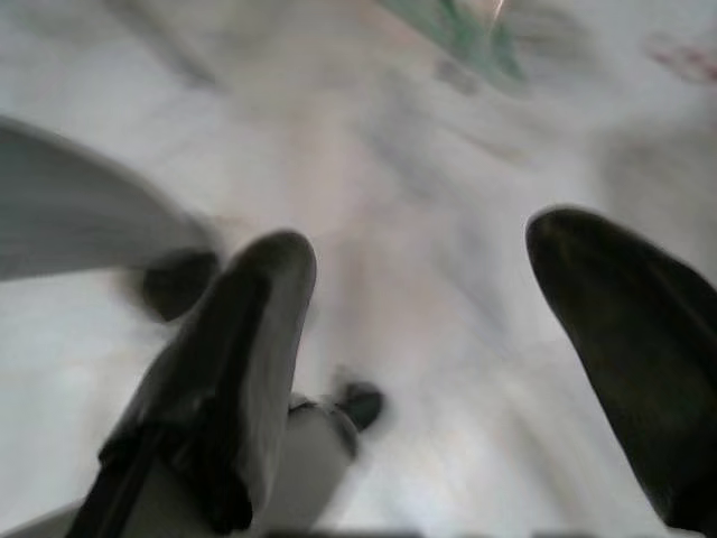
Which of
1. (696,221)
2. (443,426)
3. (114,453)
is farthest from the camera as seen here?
(696,221)

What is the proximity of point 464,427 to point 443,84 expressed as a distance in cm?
63.6

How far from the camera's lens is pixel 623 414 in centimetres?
7.4

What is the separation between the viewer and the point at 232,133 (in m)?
0.88

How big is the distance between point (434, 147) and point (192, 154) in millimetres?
465

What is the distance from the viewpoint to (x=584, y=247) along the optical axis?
3.32 inches

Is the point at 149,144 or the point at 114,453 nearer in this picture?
the point at 114,453

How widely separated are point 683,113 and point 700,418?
103.3 centimetres

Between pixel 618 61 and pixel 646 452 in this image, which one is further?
pixel 618 61

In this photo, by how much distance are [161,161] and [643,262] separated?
91.7 centimetres

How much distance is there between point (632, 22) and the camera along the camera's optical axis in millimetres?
883

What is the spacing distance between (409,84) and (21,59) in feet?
2.52

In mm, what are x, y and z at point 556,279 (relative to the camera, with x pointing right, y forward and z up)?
(40, 91, -3)

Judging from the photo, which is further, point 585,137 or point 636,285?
point 585,137

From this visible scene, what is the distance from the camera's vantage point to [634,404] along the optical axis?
7.0cm

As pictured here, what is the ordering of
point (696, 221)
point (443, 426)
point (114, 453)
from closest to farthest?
1. point (114, 453)
2. point (443, 426)
3. point (696, 221)

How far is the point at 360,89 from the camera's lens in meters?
0.90

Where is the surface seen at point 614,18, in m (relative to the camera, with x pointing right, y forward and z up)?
(0.504, 0.890, 0.487)

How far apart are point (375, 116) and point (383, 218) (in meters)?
0.21

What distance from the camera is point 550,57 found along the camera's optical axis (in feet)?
2.92

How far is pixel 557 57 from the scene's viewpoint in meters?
0.89

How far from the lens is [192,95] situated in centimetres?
88.8

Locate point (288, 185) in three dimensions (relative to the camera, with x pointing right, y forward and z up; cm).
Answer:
(-13.4, 87.0, 15.3)
